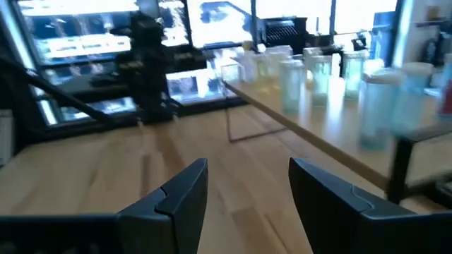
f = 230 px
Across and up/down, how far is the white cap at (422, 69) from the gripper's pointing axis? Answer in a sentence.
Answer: It's 17.5 centimetres right and 3.1 centimetres up in the gripper's frame.
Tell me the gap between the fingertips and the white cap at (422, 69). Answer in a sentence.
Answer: The distance from the fingertips to the white cap at (422, 69) is 22.1 centimetres.
